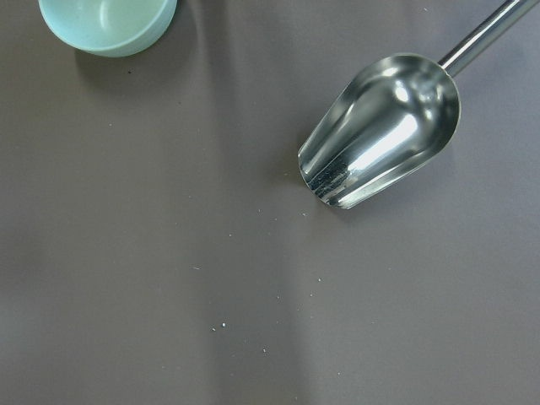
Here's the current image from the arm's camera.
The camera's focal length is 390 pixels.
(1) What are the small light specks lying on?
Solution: They are lying on the grey surface.
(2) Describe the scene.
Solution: A shiny metal scoop lies on a plain grey surface, with its handle running off the upper right. Part of a pale blue-green bowl shows at the top left. A few tiny light specks are scattered over the surface, and soft shadows fall across it.
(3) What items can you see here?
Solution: A shiny metal scoop, part of a pale blue-green bowl, and some small light crumbs on a grey surface.
(4) I need the actual distance from the spot at pixel (126, 271) to the scoop at (380, 127), not the on-screen one. (Unit: cm)
Solution: 28.0 cm
(5) Work out which of the spot at pixel (31, 307) and the scoop at (380, 127) is closer to the camera.
Solution: The scoop at (380, 127)
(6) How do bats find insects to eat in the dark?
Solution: Many bats make high-pitched calls and listen for the echoes that bounce back from insects.
